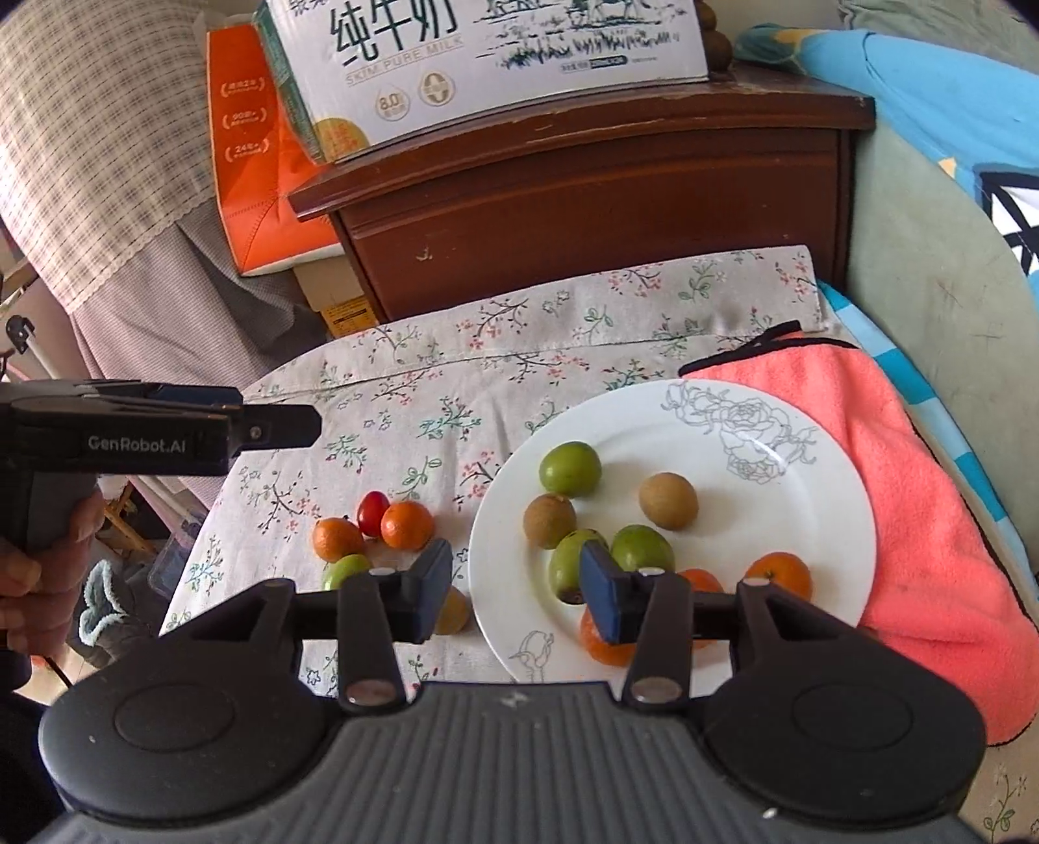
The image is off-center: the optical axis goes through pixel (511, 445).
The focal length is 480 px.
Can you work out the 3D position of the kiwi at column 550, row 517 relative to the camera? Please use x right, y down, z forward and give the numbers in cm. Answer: (1.8, 3.8, 22.9)
